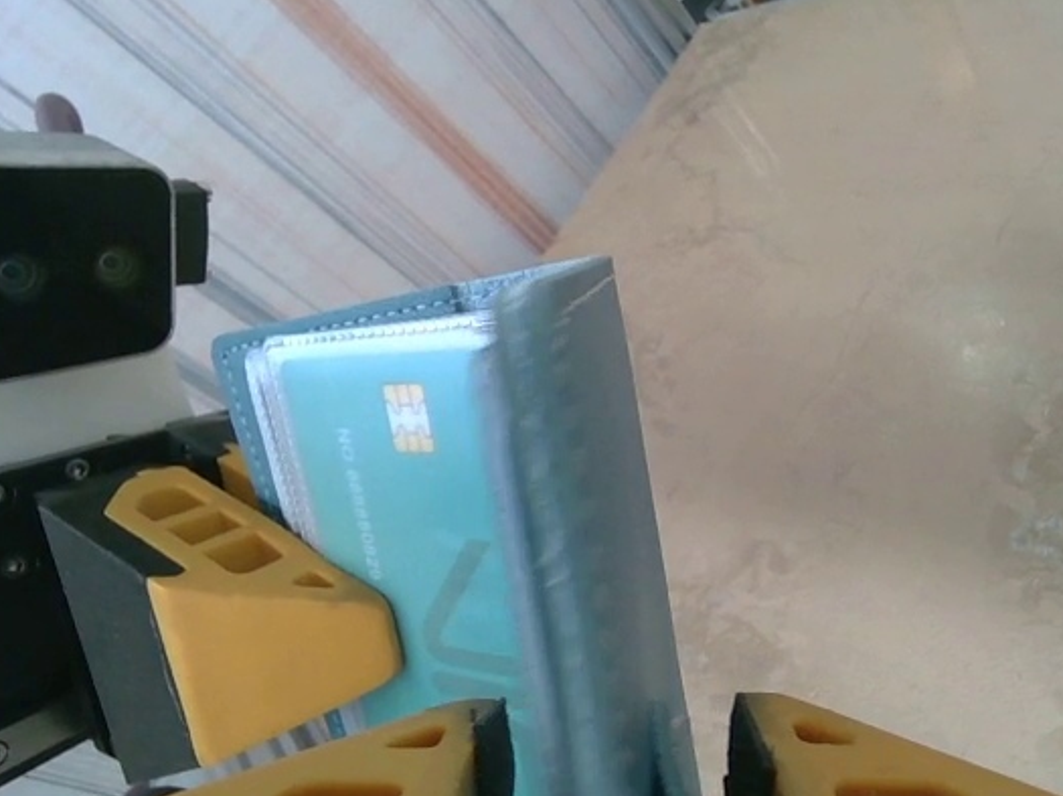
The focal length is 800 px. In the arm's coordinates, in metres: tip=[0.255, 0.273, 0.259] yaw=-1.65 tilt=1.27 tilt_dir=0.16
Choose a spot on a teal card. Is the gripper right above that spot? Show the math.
Teal card: at (407, 531)
Where the gripper would land: (620, 732)
Offset right in the image ≈ -0.036 m
Offset up in the image ≈ 0.038 m
Image right, in the arm's axes = (cos(yaw), sin(yaw)) = (cos(-1.65), sin(-1.65)) = (-0.079, -0.997)
Image up, in the arm's axes = (-sin(yaw), cos(yaw)) = (0.997, -0.079)
Move = offset right · image right + offset up · image up = -0.036 · (-0.079, -0.997) + 0.038 · (0.997, -0.079) = (0.041, 0.033) m
New position = tip + move = (0.255, 0.273) + (0.041, 0.033) = (0.296, 0.306) m
Length of the move = √(0.041² + 0.033²) = 0.053 m
Lined up (within 0.02 m)? 0.053 ≥ 0.02, so no
